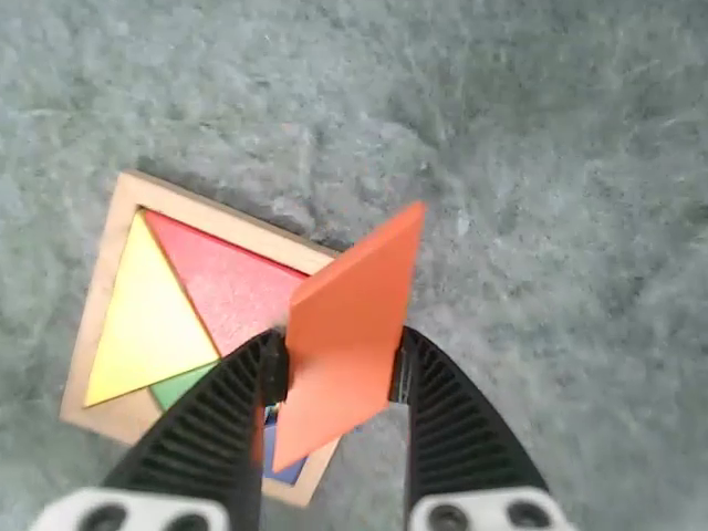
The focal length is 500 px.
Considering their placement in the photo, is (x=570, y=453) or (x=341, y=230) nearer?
(x=341, y=230)

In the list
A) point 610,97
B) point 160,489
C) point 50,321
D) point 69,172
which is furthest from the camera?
point 50,321

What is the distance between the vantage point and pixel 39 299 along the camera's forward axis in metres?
0.219

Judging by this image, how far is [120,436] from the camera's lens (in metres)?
0.227

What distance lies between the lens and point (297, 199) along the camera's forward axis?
19.7 centimetres

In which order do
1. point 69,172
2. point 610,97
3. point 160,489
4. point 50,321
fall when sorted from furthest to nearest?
1. point 50,321
2. point 69,172
3. point 610,97
4. point 160,489

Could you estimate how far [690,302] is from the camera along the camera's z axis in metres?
0.199

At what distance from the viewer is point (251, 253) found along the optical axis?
0.197 meters

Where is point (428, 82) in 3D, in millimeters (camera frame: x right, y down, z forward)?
(23, -66, 181)

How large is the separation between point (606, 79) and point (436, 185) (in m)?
0.069

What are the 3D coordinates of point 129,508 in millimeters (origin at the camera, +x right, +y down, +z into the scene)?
(-33, 34, 70)

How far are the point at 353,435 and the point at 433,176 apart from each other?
124mm

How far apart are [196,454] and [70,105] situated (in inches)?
6.55

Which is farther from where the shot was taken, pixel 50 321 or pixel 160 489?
pixel 50 321

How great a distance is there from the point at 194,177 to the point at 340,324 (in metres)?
0.112

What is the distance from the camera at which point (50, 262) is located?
0.213 meters

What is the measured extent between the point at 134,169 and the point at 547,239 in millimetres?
165

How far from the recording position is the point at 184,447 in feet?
0.280

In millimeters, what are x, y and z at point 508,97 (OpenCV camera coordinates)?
(52, -61, 180)

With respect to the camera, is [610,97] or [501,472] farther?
[610,97]

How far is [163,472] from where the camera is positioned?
80mm

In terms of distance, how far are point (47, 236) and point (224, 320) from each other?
83mm

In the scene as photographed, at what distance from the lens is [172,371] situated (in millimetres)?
214
